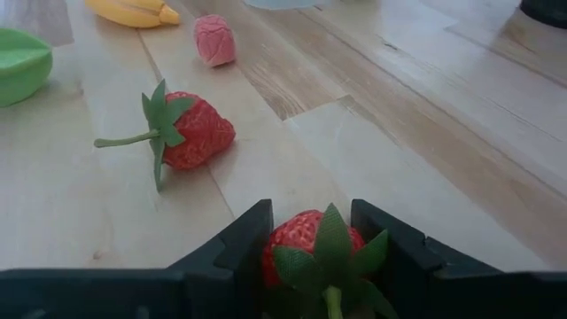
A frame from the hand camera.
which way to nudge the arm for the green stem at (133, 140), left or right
Going by the photo, left.
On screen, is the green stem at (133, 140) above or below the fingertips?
In the image, the green stem at (133, 140) is above the fingertips.
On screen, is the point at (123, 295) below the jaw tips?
Yes.
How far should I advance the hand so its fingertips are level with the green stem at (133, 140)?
Around 1.1 cm forward.
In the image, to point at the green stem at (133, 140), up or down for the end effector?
Should be up.
